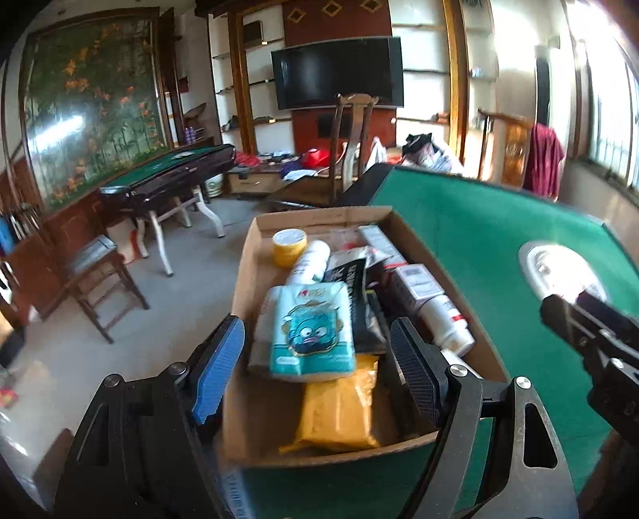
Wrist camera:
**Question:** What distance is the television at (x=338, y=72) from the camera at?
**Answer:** It's 174.0 cm away.

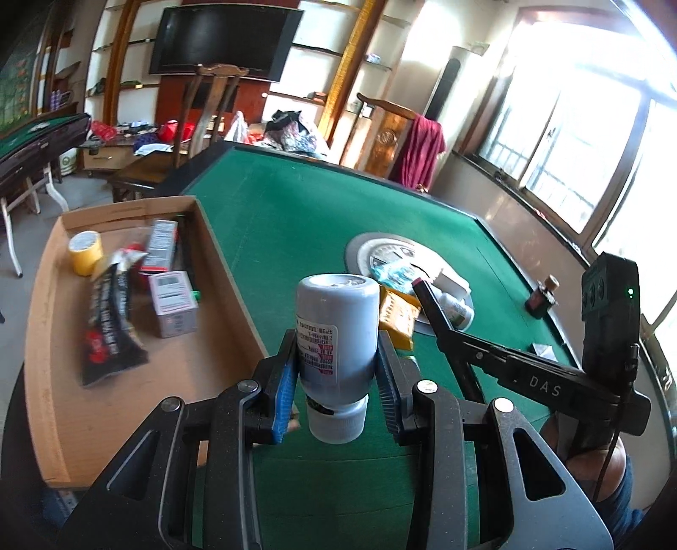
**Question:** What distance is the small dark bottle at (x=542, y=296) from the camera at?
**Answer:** It's 44.0 cm away.

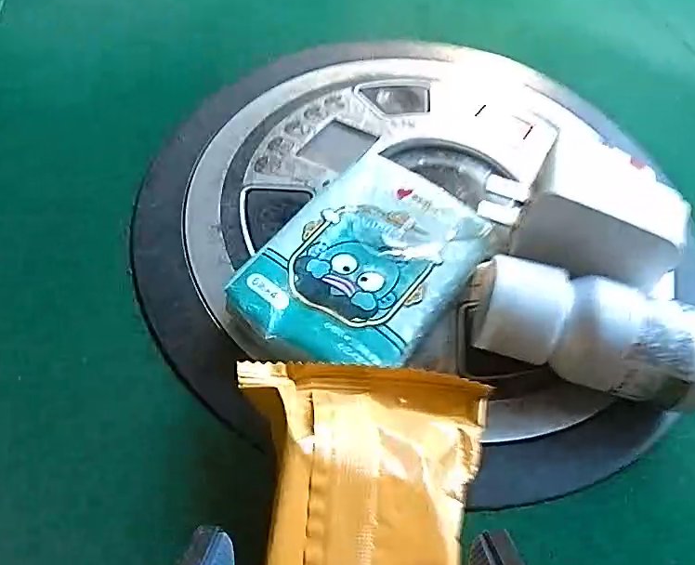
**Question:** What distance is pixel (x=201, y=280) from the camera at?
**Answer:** It's 19.2 cm away.

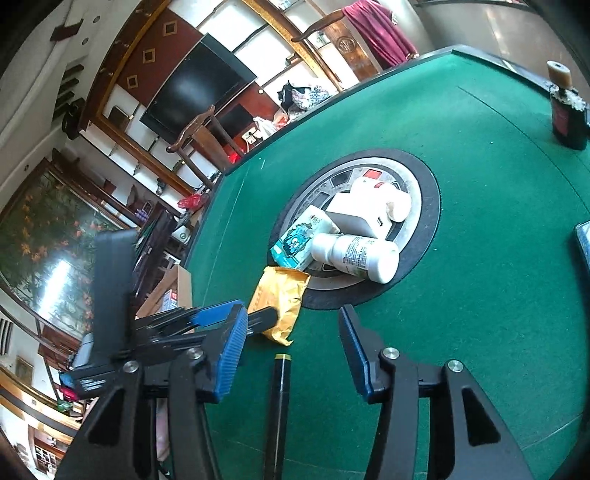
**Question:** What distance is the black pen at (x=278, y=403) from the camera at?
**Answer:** It's 16.8 cm away.

